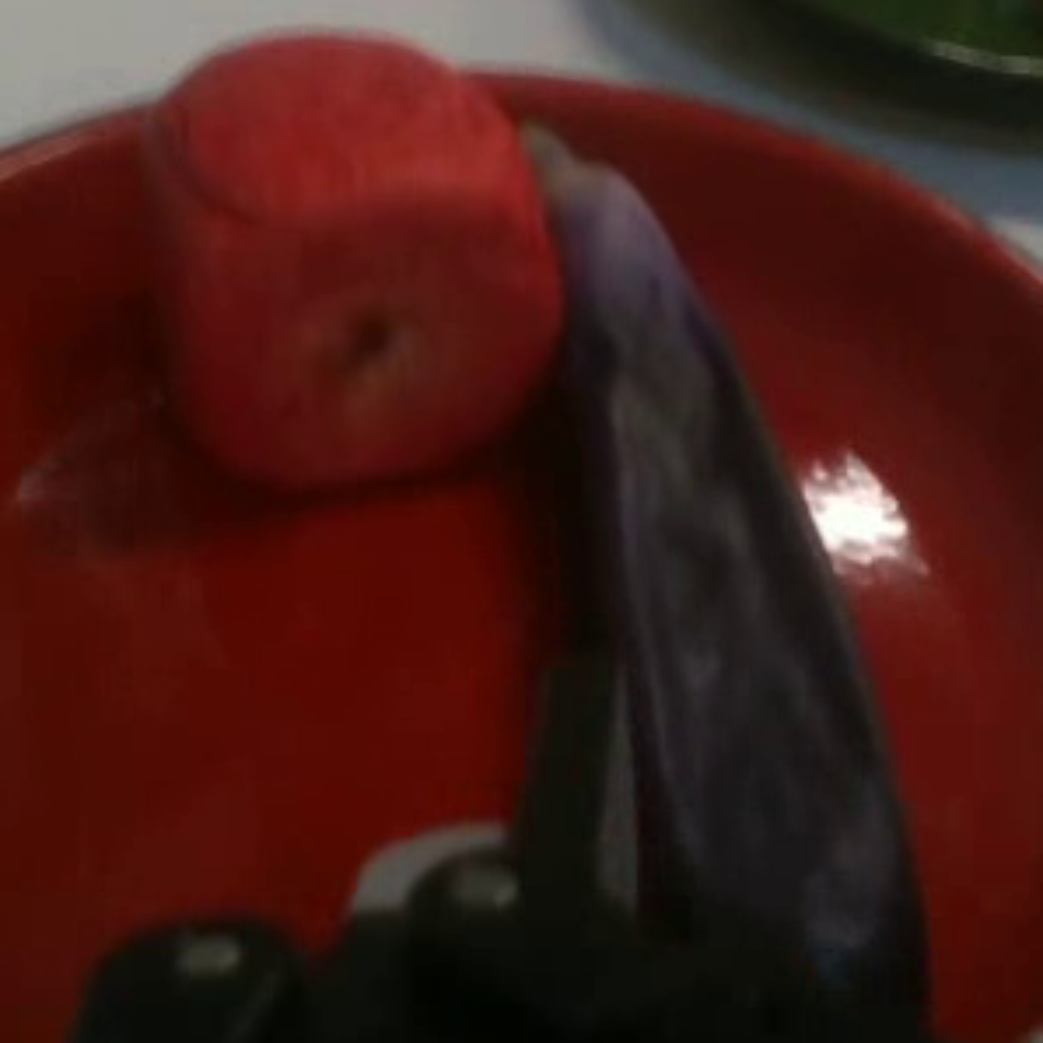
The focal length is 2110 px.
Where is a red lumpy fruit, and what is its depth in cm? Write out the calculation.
Location: (355, 253)
Endpoints: (332, 36), (381, 478)
Apparent size = √((381 - 332)² + (478 - 36)²) = 445 px
Actual size ≈ 7.7 cm
Distance = focal length · actual size / apparent size = 2110 · 7.7 / 445 = 36.5 cm
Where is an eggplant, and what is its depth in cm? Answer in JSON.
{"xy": [775, 841], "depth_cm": 27.8}
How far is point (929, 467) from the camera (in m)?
0.381
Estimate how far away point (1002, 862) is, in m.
0.313
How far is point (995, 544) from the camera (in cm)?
36.6
